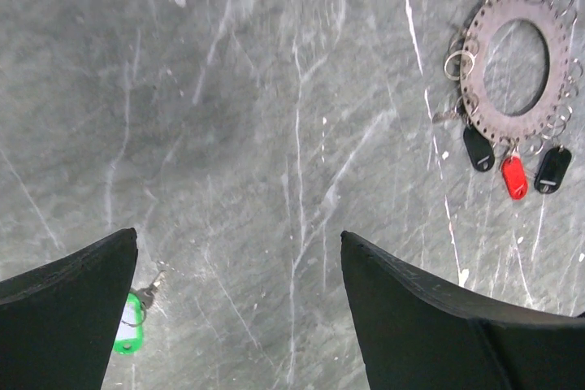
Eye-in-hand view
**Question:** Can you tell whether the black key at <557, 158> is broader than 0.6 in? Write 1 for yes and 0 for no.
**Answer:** 1

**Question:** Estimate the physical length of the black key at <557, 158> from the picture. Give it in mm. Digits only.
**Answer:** 49

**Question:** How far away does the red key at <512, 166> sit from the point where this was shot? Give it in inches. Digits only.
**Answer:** 13.5

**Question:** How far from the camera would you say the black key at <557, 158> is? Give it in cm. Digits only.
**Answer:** 34.8

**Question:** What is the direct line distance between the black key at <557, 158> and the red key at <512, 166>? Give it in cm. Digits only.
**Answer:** 5.2

